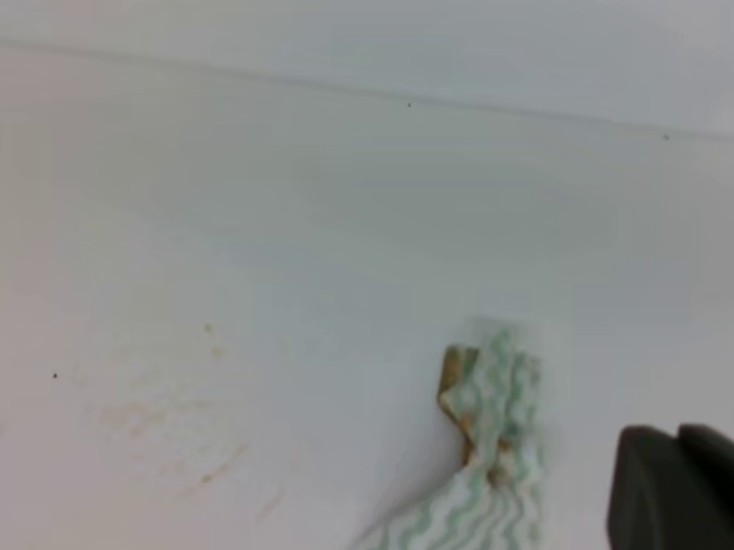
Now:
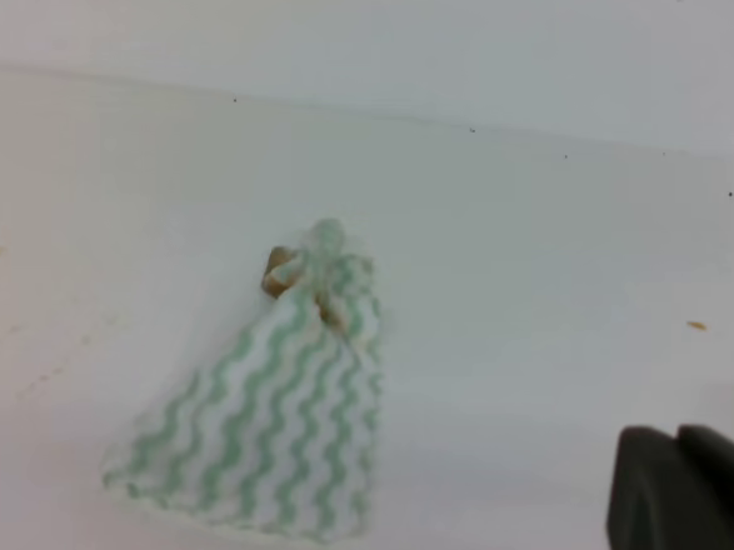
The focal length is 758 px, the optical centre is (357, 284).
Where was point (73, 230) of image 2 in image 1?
[270, 328]
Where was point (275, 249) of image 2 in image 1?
[448, 350]
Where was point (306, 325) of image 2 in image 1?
[478, 504]
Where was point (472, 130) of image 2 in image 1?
[660, 139]
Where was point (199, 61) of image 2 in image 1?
[371, 76]
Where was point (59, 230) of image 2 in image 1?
[259, 329]
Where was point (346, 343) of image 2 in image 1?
[512, 491]
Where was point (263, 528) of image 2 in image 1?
out of view
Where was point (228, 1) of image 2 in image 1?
[401, 28]
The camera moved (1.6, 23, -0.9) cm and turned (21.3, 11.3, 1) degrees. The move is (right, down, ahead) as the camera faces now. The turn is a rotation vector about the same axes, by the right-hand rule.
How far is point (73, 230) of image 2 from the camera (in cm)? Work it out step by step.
In image 1: (270, 328)
Lens distortion: small
Corrected for the turn = (270, 328) rotated by (-21.3, -11.3, -1) degrees = (97, 645)
Shift in y = 645 − 230 = 415 px
Pixels from centre = 645 − 284 = 361 px
Depth = (focal length × move down − pixels from centre × move ahead) ÷ shift = (758 × 23 − 361 × (-0.9)) ÷ 415 = (17434 − (-324.9)) ÷ 415 = 17758.9 ÷ 415 = 42.8 cm
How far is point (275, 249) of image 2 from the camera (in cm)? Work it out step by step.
In image 1: (448, 350)
Lens distortion: small
Corrected for the turn = (448, 350) rotated by (-21.3, -11.3, -1) degrees = (302, 658)
Shift in y = 658 − 249 = 409 px
Pixels from centre = 658 − 284 = 374 px
Depth = (focal length × move down − pixels from centre × move ahead) ÷ shift = (758 × 23 − 374 × (-0.9)) ÷ 409 = (17434 − (-336.6)) ÷ 409 = 17770.6 ÷ 409 = 43.4 cm
